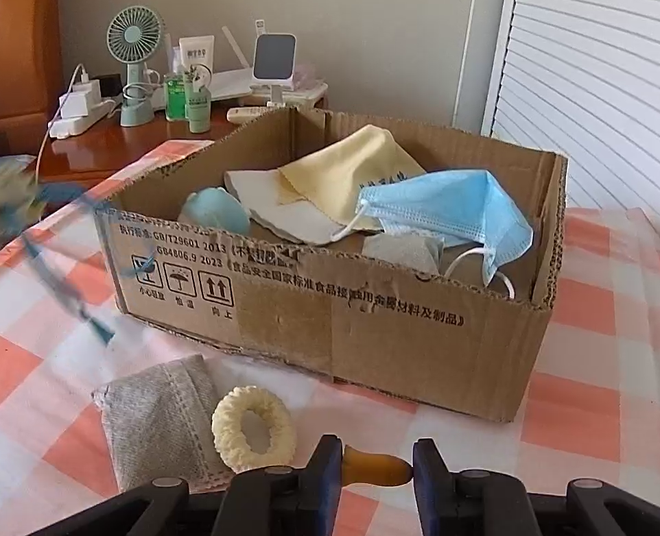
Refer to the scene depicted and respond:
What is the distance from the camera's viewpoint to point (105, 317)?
318 millimetres

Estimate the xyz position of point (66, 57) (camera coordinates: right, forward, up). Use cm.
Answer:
(-57.6, 94.0, 46.8)

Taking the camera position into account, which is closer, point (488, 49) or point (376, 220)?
point (376, 220)

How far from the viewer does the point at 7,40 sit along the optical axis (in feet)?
2.357

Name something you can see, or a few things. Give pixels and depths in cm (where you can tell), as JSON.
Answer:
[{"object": "cardboard box", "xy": [327, 334], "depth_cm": 25.3}, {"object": "yellow cloth", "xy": [354, 164], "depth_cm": 40.2}, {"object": "blue face mask", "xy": [457, 208], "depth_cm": 35.4}, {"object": "checked counter", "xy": [601, 410], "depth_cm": 24.9}, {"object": "grey sachet", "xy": [162, 417], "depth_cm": 22.6}, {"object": "cream hair tie", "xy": [252, 428]}]

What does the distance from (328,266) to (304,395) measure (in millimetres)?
77

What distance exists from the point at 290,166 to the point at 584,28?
0.493 meters

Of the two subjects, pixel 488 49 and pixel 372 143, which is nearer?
pixel 372 143

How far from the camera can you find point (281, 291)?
250 millimetres

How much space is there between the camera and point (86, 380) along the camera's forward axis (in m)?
0.270

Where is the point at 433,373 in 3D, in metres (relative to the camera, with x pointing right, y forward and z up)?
(0.049, 0.238, -0.050)

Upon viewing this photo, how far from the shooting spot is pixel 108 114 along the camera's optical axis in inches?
34.48

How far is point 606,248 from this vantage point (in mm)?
400

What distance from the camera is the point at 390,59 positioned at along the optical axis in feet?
3.249

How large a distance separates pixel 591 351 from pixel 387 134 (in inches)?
9.38

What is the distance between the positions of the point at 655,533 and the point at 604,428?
7.98 inches

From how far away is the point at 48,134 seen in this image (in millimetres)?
798

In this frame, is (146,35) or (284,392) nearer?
(284,392)
